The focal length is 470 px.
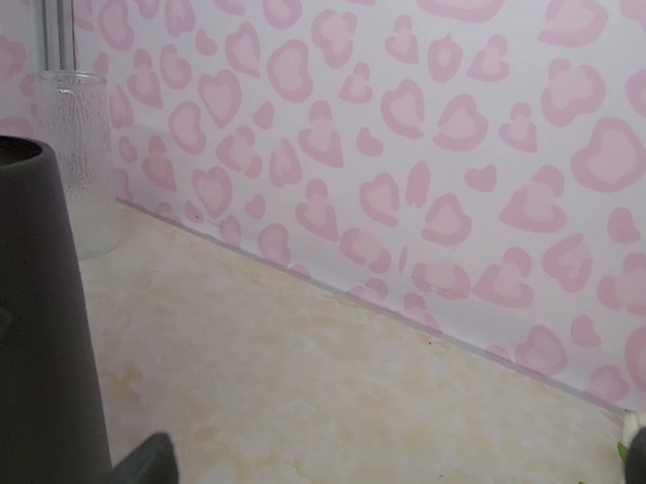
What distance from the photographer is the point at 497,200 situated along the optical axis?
51.3 cm

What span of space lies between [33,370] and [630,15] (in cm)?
50.9

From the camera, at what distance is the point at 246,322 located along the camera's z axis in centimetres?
56.1

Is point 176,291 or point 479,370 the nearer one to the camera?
point 479,370

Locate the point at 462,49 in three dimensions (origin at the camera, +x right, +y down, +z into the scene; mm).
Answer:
(153, -197, 482)

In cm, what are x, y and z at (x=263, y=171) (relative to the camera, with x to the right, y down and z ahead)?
(-7.8, -9.3, 66.8)

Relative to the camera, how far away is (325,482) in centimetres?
39.8

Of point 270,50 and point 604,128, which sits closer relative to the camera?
point 604,128

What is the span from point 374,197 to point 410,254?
81 millimetres

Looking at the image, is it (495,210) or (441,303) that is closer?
(495,210)

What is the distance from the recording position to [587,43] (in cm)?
41.7

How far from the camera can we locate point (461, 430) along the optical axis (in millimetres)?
449

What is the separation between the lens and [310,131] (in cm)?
61.1

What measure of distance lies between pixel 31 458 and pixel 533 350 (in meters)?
0.48

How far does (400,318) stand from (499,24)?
1.136 feet

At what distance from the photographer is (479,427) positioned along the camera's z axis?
1.491 feet

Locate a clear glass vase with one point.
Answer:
(81, 159)

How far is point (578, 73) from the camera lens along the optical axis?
0.43 metres
